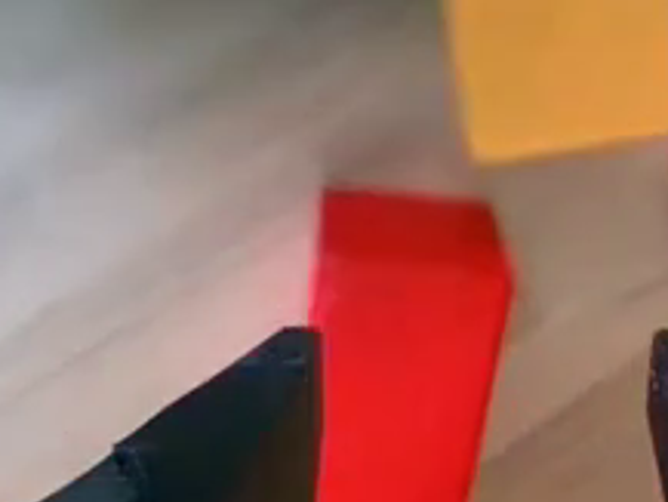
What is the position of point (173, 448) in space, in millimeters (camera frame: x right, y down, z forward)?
(-12, 15, 77)

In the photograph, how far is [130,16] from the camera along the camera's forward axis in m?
0.156

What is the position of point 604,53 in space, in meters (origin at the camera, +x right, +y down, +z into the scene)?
(0.036, -0.026, 0.127)

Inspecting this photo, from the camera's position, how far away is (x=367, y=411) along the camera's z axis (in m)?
0.153

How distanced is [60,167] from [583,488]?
0.374 ft

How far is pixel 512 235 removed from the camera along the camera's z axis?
17.1 centimetres

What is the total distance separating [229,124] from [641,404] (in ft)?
0.303

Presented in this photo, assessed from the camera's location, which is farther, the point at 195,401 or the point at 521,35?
the point at 521,35

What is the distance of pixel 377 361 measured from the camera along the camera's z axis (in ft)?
0.490

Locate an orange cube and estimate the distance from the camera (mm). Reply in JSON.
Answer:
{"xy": [567, 32], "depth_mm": 126}

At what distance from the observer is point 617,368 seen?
182mm

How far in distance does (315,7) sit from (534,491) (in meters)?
0.102

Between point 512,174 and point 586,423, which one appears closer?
point 512,174

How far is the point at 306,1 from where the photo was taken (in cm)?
15.5

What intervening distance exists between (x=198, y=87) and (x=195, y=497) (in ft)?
0.335

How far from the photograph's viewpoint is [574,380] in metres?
0.183

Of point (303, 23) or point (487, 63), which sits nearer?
point (487, 63)

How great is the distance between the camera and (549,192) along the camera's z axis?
6.60 inches
